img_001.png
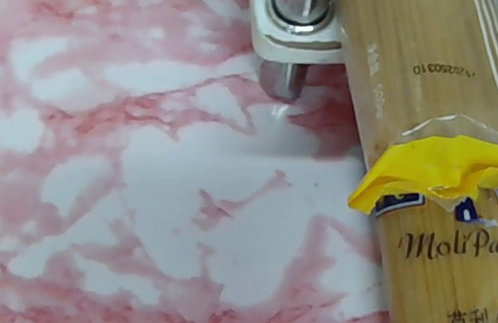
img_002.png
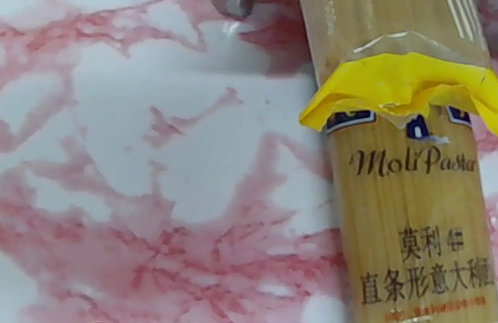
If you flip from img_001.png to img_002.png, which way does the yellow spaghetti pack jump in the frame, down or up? up
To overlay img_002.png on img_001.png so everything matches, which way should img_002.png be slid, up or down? down
